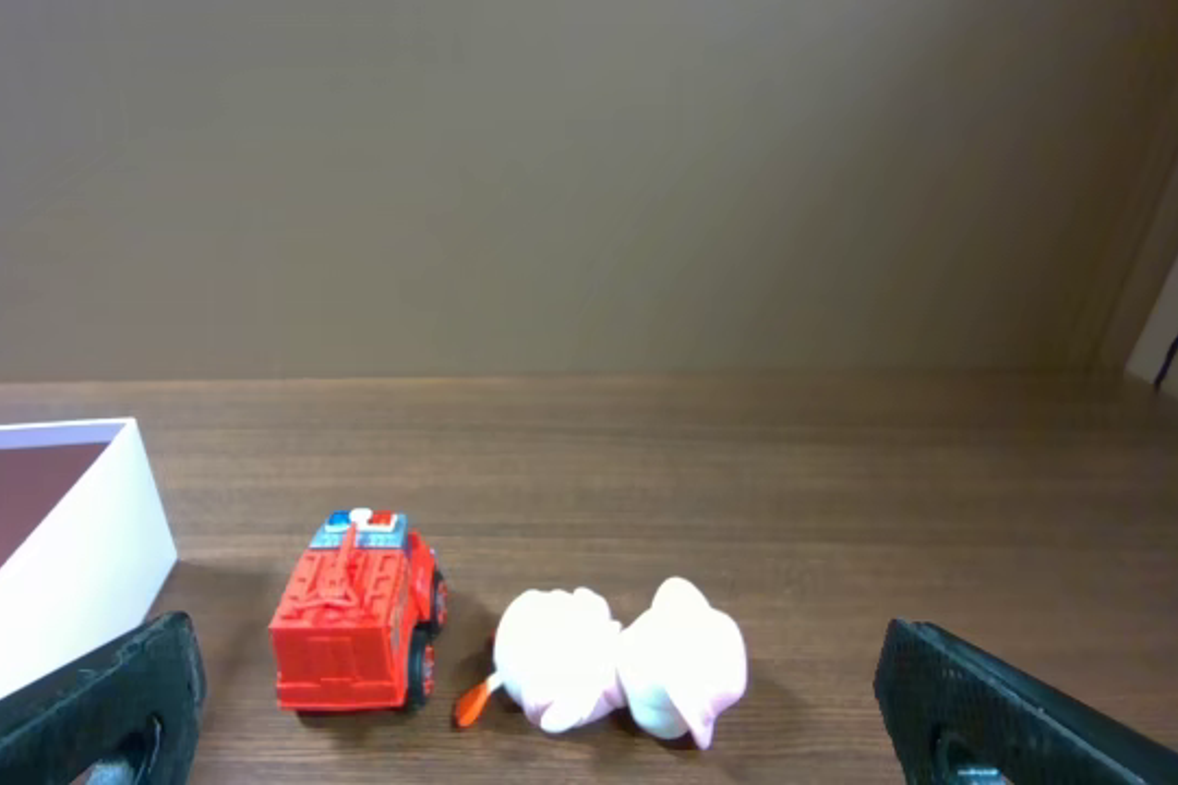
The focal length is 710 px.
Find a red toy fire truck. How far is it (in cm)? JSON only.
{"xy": [363, 607], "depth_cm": 27.5}
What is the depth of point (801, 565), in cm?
40.1
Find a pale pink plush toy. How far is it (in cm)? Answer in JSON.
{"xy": [581, 666], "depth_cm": 29.0}
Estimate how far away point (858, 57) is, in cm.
54.5
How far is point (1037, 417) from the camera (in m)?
0.567
